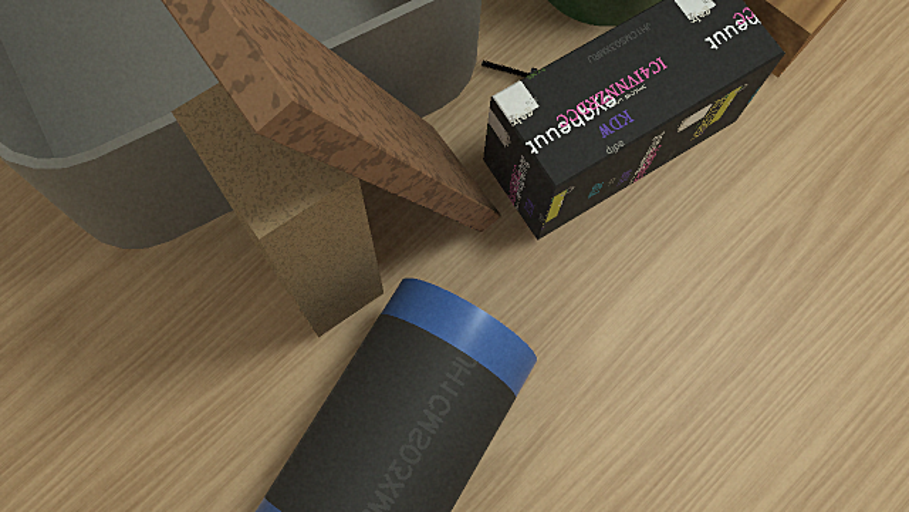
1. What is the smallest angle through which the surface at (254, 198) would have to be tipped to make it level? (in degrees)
0
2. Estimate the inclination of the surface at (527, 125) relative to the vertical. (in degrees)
90
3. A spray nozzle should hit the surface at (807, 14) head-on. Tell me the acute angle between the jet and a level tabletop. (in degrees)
90
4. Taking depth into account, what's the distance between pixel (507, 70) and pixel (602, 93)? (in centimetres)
7.1
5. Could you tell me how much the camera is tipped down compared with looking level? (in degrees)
73
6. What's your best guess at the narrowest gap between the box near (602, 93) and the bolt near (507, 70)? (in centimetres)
1.6
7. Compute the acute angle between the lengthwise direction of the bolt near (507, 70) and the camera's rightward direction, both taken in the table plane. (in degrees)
17
